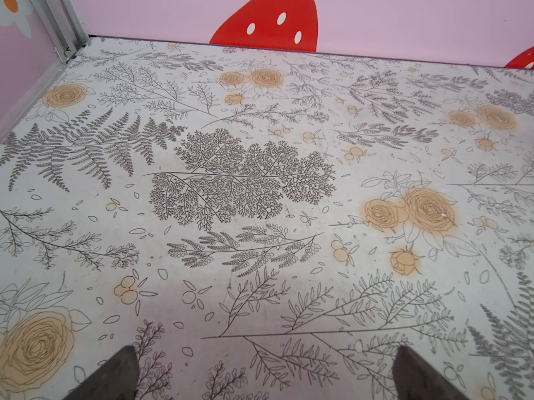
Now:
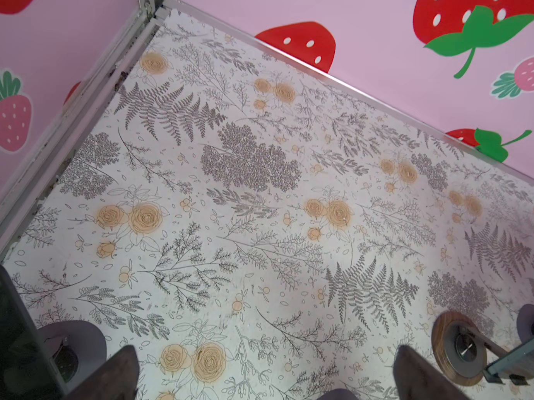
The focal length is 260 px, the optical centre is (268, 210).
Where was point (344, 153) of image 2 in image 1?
[388, 121]
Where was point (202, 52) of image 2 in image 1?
[137, 67]
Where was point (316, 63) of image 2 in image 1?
[297, 43]
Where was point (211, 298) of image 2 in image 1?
out of view
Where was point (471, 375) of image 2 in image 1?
out of view
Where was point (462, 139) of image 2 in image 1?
[532, 66]
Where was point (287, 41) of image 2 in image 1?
[251, 29]
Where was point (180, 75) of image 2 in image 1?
[106, 98]
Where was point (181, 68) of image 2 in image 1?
[107, 90]
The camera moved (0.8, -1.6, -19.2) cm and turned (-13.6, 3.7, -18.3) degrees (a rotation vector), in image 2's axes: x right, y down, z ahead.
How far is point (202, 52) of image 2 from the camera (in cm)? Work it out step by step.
In image 1: (137, 67)
Lens distortion: small, but non-square pixels can throw off triangulation
Estimated depth ≈ 44.1 cm
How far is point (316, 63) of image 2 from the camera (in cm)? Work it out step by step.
In image 1: (297, 43)
Lens distortion: small, but non-square pixels can throw off triangulation
Estimated depth ≈ 51.7 cm
